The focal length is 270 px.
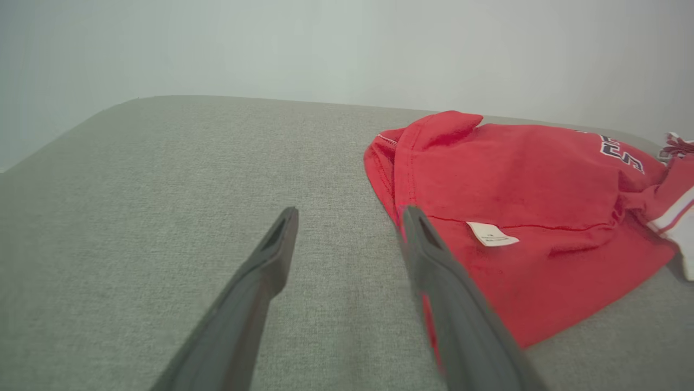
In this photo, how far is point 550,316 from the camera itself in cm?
17.7

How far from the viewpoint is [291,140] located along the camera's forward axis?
30.1cm

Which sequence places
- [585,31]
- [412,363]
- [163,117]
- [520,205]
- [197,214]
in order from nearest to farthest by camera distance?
[412,363]
[197,214]
[520,205]
[163,117]
[585,31]

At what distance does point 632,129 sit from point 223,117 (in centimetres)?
105.3

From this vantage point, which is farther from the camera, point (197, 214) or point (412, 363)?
point (197, 214)

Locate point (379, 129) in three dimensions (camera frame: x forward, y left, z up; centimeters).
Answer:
(34.5, -4.1, 10.3)

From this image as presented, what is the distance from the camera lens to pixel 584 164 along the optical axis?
0.240 metres

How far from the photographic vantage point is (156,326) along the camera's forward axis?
150 mm

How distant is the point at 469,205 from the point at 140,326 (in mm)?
251

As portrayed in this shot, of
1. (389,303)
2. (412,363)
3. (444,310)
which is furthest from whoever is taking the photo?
(389,303)

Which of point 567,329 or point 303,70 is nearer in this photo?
point 567,329

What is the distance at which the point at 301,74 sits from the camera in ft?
1.855

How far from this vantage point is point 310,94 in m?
0.593

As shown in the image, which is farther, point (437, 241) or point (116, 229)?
point (116, 229)

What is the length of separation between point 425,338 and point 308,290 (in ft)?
0.262

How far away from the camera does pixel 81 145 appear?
0.276 m

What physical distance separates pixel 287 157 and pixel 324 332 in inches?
6.96

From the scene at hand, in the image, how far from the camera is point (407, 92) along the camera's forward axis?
0.609 meters

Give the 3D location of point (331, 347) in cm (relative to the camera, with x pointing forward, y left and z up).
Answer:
(15.5, 1.0, -8.3)

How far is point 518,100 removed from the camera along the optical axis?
63.9 centimetres

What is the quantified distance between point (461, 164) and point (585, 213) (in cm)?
11.7

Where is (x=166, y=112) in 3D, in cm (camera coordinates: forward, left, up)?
(35.0, 25.0, 13.0)

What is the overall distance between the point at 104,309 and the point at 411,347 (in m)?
0.189
